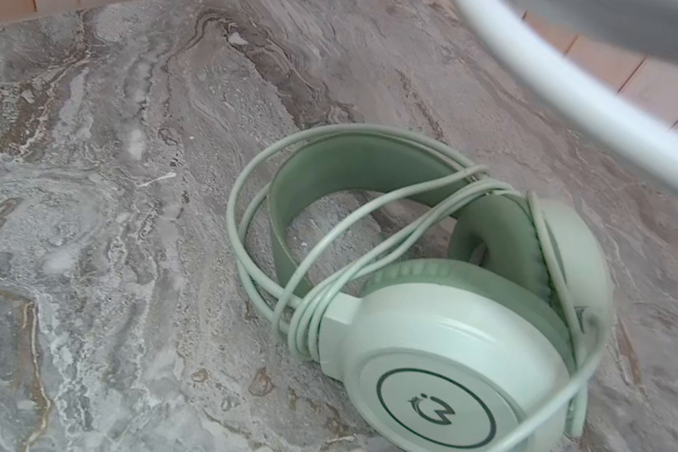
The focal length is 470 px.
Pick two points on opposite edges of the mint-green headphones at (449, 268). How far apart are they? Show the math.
Actual size ≈ 13.3 cm
Edges: (324, 371), (536, 198)
Size in the image = √((536 − 324)² + (371 − 198)²) = 274 px
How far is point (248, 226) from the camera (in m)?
0.322
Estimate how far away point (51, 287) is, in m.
0.271
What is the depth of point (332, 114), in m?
0.414
